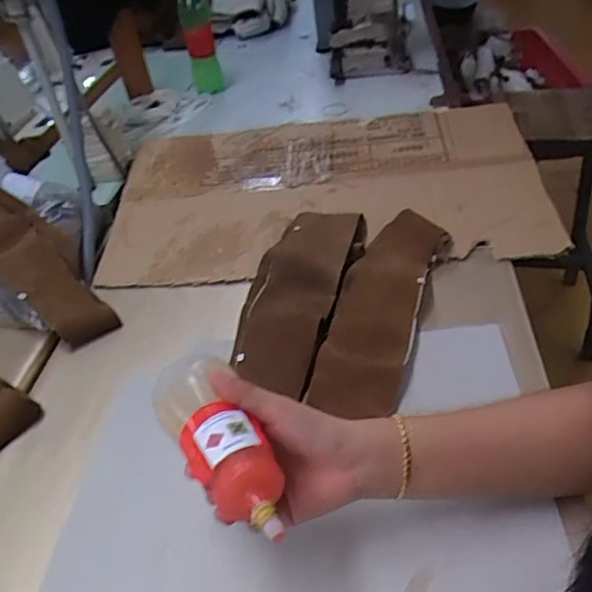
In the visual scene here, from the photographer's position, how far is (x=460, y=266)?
66.2 centimetres

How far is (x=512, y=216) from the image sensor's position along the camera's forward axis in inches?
27.45

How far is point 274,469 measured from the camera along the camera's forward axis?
35.2cm

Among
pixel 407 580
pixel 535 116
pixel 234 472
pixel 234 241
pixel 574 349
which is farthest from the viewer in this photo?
pixel 574 349

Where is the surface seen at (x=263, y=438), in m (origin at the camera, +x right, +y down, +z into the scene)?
(-0.021, 0.093, 0.368)

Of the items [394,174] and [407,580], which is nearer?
[407,580]

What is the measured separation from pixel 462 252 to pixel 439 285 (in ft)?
0.22

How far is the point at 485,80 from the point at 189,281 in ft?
3.53

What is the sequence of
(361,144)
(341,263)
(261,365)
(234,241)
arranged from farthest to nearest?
1. (361,144)
2. (234,241)
3. (341,263)
4. (261,365)

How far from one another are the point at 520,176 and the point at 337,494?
536mm

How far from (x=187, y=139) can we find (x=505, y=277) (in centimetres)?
56.8

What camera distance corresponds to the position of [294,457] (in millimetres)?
388

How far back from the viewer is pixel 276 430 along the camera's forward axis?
1.266 feet

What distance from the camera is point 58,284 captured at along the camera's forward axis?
2.148 ft

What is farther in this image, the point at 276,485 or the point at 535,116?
the point at 535,116

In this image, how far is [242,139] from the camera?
0.89 m

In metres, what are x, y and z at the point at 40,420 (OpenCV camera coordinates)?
(-0.259, 0.126, 0.572)

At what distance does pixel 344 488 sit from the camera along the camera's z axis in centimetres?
39.2

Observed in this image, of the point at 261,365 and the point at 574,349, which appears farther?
the point at 574,349

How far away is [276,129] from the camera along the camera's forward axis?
0.90 metres

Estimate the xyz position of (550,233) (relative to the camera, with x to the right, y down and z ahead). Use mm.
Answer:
(299, -74, 664)

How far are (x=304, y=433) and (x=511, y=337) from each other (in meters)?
0.30

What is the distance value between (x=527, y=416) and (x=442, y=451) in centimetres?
7.0
